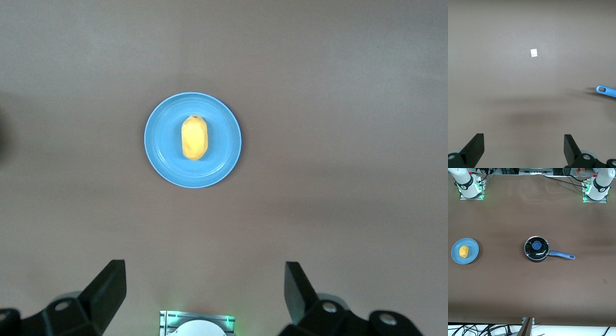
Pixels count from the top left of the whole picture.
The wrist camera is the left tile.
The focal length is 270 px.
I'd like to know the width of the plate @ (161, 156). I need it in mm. approx. 199 millimetres
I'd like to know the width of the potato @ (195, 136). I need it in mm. approx. 49 millimetres
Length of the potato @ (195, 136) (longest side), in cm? approx. 8.5 centimetres
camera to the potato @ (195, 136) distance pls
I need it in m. approx. 0.515 metres
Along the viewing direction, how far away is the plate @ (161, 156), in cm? approx. 57.3 centimetres
